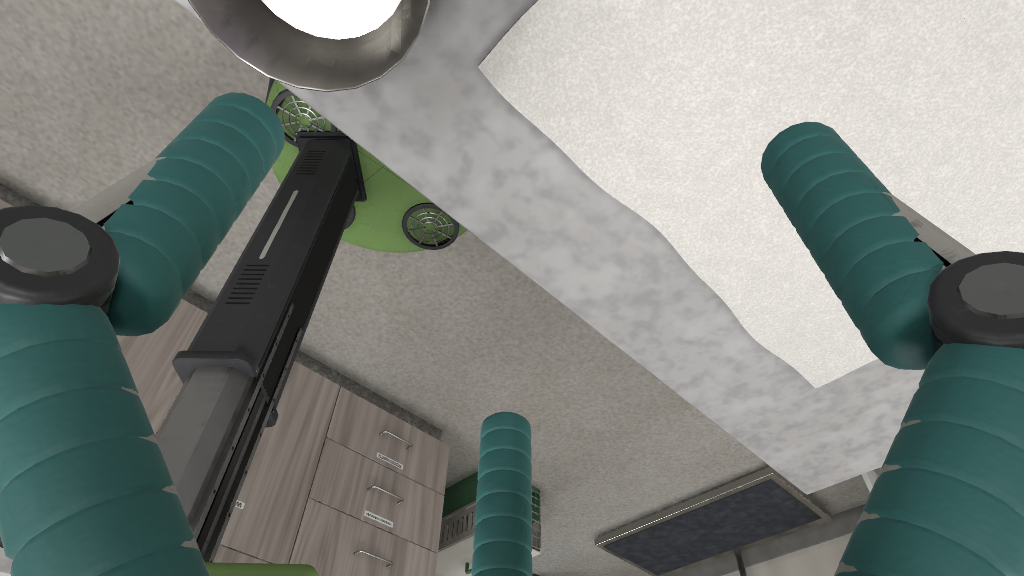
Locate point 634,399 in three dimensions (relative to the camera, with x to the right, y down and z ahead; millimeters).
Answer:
(459, 418, 2257)

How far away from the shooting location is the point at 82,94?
1.492m

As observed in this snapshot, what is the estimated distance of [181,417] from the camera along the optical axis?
0.760 meters

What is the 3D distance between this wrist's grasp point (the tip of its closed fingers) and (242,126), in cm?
5.9

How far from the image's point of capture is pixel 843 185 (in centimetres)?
9.0

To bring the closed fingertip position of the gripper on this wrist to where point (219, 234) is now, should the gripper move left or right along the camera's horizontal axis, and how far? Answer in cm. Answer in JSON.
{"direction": "left", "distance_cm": 4.3}

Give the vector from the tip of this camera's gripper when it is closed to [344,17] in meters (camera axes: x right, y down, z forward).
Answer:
(-0.137, -0.214, 0.360)

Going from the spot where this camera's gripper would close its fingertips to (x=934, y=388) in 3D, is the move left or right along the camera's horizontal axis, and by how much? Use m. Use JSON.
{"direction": "right", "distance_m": 0.045}

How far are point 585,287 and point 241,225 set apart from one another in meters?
1.389

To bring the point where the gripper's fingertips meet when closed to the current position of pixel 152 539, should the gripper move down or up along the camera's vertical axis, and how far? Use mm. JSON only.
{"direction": "down", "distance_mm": 29}

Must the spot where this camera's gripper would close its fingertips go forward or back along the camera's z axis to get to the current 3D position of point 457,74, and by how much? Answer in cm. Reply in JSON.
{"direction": "forward", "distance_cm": 39.2}

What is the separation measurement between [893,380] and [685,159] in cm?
46.2

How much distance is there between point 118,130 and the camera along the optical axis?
155.5 centimetres

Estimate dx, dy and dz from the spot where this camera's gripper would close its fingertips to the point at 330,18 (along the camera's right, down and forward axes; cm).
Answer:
(-14.9, -21.4, 36.0)

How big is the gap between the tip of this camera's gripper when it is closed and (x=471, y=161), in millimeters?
465

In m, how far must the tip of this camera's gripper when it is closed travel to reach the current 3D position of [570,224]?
0.503

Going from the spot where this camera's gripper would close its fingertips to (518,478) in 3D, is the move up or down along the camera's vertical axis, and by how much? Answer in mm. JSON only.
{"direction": "down", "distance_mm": 53}

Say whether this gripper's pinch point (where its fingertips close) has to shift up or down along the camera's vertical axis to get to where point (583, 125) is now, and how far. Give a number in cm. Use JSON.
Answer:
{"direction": "up", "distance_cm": 14.1}

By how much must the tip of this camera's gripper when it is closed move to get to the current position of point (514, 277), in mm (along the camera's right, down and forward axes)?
(7, -27, 1735)

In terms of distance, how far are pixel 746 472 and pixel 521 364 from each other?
118.4cm
